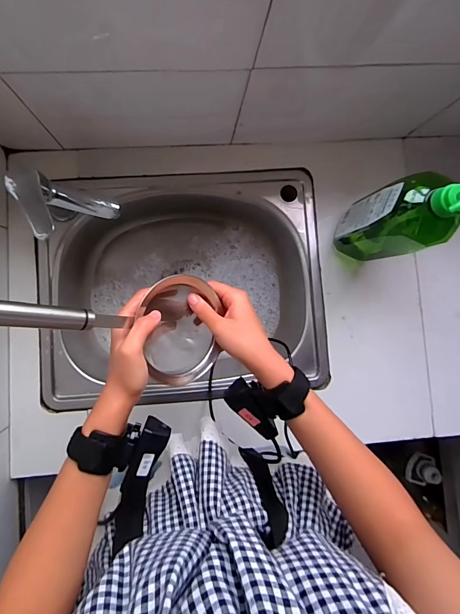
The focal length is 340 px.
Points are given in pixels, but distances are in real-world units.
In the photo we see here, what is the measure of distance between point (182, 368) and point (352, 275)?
384 mm

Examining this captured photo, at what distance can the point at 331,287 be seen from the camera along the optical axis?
61.9cm

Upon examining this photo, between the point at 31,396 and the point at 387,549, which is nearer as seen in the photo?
the point at 387,549

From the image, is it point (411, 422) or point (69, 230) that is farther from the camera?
point (411, 422)

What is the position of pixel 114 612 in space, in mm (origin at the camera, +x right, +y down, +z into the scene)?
(-78, 199, 250)

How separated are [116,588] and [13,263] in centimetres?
50.3

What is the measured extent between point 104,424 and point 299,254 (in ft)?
1.41

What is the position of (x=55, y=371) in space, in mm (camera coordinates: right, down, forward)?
(-295, 102, 577)

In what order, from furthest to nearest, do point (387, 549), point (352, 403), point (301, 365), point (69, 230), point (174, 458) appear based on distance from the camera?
point (352, 403), point (301, 365), point (69, 230), point (174, 458), point (387, 549)

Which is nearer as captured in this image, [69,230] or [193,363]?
[193,363]

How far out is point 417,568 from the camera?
319mm

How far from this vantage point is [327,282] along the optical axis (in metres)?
0.62

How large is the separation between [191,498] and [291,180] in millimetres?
504

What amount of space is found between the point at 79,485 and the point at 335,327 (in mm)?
469

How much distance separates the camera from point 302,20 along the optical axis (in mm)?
545

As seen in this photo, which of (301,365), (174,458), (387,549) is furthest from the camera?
(301,365)

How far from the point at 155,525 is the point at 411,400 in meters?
0.48

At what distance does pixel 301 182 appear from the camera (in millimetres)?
601

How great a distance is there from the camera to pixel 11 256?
563 millimetres

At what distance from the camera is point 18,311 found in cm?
24.3

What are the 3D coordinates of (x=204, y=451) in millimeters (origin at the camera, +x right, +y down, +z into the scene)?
(-32, 166, 430)

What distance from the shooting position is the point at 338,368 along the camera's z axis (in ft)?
2.35

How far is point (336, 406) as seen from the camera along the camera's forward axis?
0.72 metres
